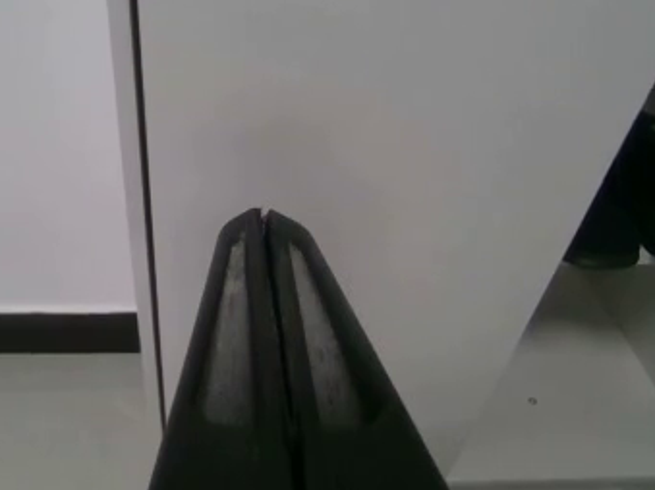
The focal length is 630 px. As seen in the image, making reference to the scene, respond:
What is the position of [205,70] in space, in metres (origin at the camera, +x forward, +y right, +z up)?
(0.277, -0.054, 0.078)

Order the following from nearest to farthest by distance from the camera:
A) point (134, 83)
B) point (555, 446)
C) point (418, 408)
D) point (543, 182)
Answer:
point (134, 83) → point (543, 182) → point (418, 408) → point (555, 446)

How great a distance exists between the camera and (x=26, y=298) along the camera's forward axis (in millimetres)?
726

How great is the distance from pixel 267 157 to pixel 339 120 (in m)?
0.039

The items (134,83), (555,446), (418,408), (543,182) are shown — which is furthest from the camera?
(555,446)

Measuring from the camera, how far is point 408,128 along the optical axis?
1.054ft

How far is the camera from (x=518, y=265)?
406mm

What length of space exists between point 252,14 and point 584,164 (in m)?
0.199

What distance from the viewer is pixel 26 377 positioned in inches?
29.63

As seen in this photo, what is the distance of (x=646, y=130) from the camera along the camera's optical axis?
59.9cm

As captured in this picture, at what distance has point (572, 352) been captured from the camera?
0.728 metres

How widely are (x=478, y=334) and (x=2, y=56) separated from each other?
461mm

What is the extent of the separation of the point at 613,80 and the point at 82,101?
17.44 inches

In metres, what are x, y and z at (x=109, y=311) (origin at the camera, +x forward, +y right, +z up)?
(0.757, -0.273, -0.083)

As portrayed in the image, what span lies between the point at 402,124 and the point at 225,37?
0.099 metres

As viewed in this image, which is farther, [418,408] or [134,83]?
[418,408]

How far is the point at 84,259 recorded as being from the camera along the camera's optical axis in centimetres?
70.1

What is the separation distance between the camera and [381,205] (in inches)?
13.83

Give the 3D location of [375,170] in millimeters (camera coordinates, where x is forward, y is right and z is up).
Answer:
(335, 23, 38)

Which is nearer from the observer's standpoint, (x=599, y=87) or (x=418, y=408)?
(x=599, y=87)

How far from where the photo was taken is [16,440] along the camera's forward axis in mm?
691

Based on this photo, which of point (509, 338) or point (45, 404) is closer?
point (509, 338)

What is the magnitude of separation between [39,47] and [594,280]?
0.662m
